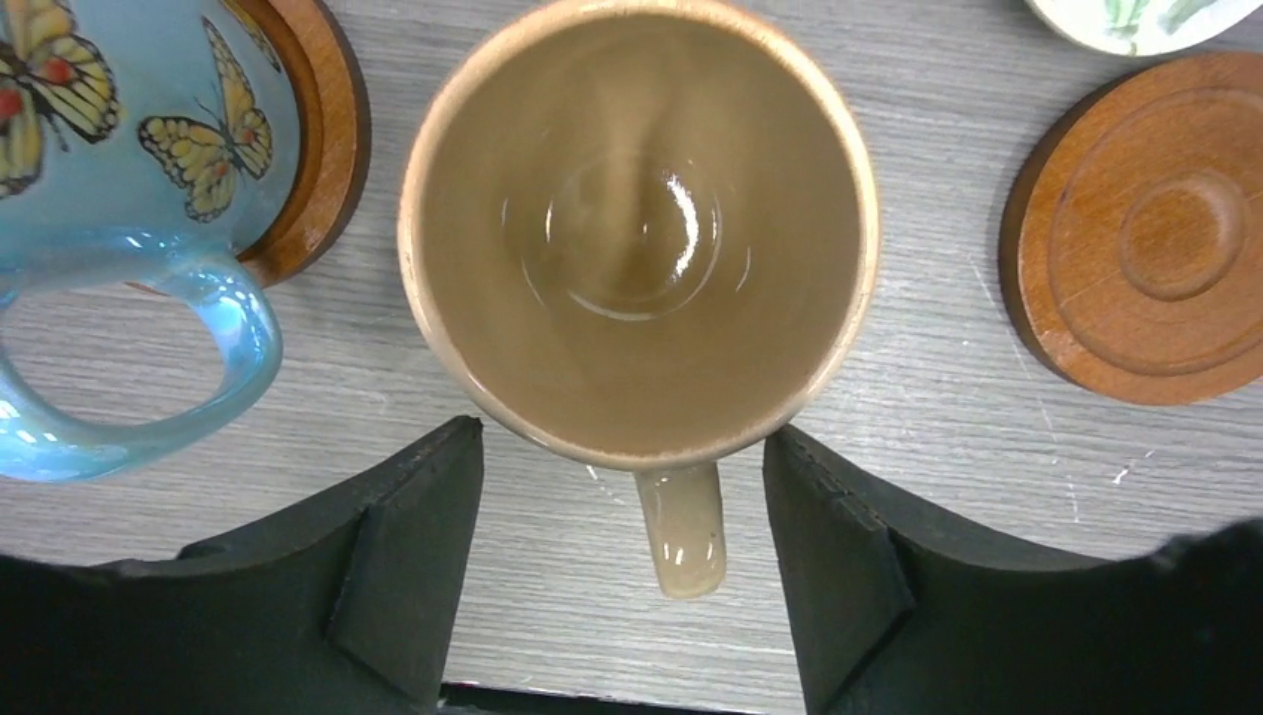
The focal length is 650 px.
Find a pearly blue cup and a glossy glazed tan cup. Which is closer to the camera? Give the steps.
Pearly blue cup: at (119, 134), depth ≈ 11.9 cm
Glossy glazed tan cup: at (641, 240), depth ≈ 19.3 cm
Comparison: 11.9 < 19.3
Closer to the camera: pearly blue cup
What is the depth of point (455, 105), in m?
0.104
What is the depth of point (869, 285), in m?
0.116
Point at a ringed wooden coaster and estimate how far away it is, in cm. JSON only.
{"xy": [1147, 224], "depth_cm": 20.3}
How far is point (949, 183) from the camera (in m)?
0.206
